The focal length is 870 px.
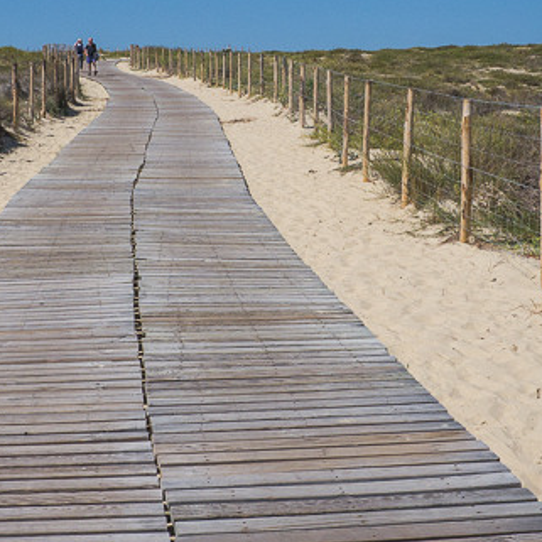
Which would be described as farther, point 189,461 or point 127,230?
point 127,230

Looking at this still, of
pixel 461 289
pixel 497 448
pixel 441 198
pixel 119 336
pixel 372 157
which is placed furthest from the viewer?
pixel 372 157

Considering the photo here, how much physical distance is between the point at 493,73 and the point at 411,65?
16.3 feet

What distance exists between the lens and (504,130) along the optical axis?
39.3 feet

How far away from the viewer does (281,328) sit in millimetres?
5860

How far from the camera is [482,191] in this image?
1066cm

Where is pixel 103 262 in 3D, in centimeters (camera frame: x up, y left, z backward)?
(7, 144, -745)

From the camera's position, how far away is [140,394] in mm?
4654

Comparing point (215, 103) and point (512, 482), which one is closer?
point (512, 482)

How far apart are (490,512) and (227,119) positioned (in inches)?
768

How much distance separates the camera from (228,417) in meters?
4.40

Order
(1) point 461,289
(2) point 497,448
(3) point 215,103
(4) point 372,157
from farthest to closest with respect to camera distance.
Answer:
(3) point 215,103 > (4) point 372,157 > (1) point 461,289 > (2) point 497,448

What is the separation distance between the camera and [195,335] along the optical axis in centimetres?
566

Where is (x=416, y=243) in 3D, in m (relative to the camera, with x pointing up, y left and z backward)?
(0.29, -1.48, -9.12)

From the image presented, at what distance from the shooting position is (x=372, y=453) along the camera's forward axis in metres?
4.07

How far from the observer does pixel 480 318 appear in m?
6.66

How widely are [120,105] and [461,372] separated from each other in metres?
20.7

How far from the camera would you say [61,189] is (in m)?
11.0

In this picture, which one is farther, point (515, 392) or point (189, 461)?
point (515, 392)

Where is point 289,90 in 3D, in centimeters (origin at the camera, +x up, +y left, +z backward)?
(455, -46, -2186)

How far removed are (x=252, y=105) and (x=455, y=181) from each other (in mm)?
16077

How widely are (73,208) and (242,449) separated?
6.32 meters

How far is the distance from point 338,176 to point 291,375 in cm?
865
